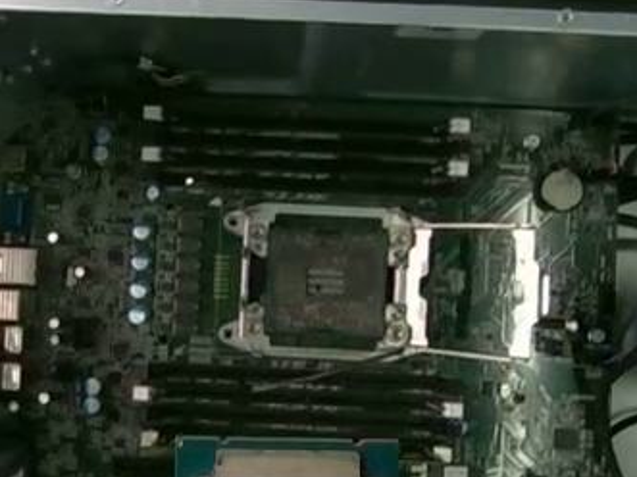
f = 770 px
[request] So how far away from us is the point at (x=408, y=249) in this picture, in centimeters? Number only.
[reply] 37.8
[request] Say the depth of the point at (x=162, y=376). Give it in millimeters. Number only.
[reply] 368
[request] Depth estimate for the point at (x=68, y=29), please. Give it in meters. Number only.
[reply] 0.258
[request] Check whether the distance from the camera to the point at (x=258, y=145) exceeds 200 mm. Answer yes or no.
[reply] Yes.
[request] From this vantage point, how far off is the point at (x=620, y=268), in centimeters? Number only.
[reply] 40.4
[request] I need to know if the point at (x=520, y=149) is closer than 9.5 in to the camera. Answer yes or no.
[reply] No.
